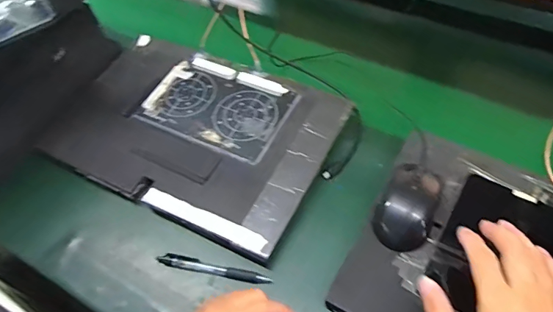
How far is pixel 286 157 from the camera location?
1.747 feet

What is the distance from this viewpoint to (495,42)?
29.03 inches

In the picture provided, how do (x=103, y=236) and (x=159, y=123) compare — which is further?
(x=159, y=123)

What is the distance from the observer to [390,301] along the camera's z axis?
1.410 feet

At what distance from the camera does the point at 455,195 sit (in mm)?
477

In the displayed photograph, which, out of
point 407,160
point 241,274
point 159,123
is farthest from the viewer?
point 159,123

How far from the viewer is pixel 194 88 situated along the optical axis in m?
0.614

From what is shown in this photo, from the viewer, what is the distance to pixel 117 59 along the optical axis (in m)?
0.660

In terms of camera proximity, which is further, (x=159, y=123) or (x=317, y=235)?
(x=159, y=123)

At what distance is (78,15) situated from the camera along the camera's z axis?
61.7 centimetres

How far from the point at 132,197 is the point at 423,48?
1.976ft

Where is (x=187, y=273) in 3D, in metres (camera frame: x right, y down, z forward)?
(-0.105, 0.139, 0.487)

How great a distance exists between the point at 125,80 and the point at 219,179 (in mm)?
236

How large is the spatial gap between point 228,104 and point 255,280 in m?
0.253

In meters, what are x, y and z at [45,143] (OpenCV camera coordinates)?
(-0.322, -0.018, 0.574)

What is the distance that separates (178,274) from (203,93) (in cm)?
26.4

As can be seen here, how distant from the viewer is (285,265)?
489 mm

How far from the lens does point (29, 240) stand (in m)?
0.508

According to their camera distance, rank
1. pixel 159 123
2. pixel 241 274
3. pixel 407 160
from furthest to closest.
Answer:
pixel 159 123 → pixel 407 160 → pixel 241 274

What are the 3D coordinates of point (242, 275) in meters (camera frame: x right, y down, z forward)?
(-0.039, 0.138, 0.472)

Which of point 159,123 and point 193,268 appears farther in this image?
point 159,123

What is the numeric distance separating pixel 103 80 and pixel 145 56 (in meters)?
0.074

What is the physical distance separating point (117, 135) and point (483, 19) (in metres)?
0.647
